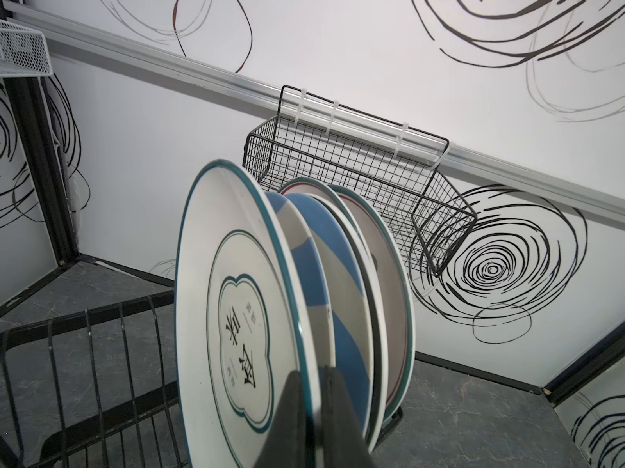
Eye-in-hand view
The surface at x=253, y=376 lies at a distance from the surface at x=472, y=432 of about 560 millimeters.
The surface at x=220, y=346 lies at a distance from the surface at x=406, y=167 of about 366 millimeters.
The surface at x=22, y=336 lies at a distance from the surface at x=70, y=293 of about 387 millimeters.
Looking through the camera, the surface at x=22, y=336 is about 205 millimeters away.
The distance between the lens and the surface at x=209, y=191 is 169 millimeters.
